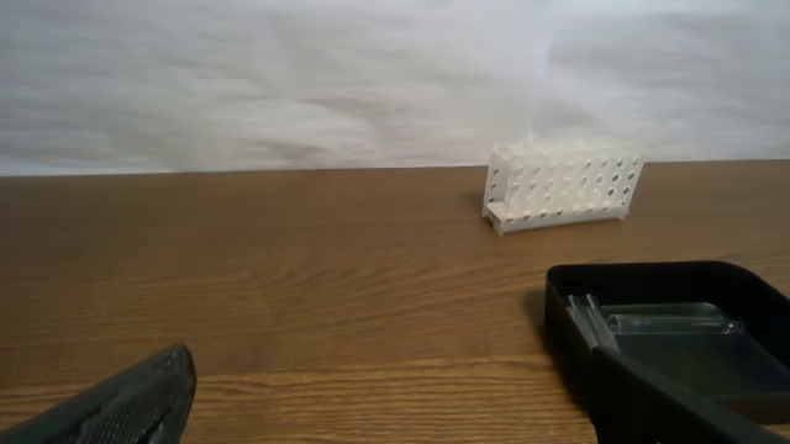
The maximum extent of the rack is roughly 18.5 cm.
The camera depth at the tray is 33.2 cm.
The tray at column 673, row 339 lies at a distance from the rack at column 564, row 188 of about 19.4 cm.
